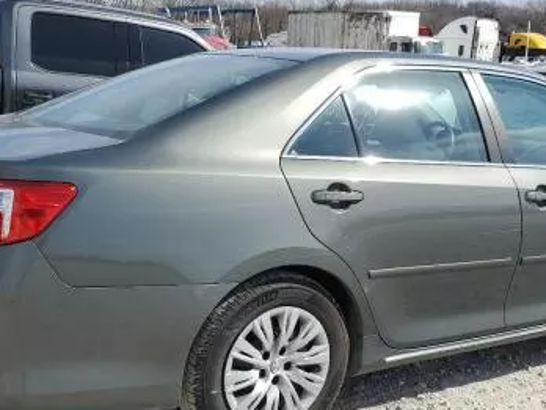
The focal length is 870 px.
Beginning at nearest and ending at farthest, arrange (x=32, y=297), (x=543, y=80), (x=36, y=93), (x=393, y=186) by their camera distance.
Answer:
(x=32, y=297), (x=393, y=186), (x=543, y=80), (x=36, y=93)

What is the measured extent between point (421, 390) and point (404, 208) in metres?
1.05

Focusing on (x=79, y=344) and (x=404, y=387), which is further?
(x=404, y=387)

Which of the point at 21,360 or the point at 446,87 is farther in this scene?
the point at 446,87

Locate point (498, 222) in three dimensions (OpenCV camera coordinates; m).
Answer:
(1.00, 0.08, 3.81)

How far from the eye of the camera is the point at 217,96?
3357 millimetres

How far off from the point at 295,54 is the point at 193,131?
0.83 metres

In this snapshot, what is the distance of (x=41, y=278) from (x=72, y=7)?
505 centimetres

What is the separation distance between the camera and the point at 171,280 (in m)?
3.00

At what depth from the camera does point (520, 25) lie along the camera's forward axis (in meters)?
78.2

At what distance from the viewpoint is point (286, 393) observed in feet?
11.0

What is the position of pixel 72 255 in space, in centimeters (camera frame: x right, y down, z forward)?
(-65, 17, 287)

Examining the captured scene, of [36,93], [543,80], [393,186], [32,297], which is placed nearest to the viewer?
[32,297]

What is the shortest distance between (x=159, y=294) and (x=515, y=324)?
186 centimetres

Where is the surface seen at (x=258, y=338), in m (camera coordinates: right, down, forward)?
(-0.06, 0.50, 3.24)

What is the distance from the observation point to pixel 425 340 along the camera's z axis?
370cm

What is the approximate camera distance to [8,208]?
2863 millimetres

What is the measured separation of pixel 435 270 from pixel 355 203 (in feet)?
1.74

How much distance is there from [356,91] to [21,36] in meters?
4.36

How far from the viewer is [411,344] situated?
367 cm

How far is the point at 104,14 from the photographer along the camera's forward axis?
24.6 feet

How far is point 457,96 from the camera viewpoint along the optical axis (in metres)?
3.92

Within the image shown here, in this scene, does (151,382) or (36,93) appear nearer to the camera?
(151,382)
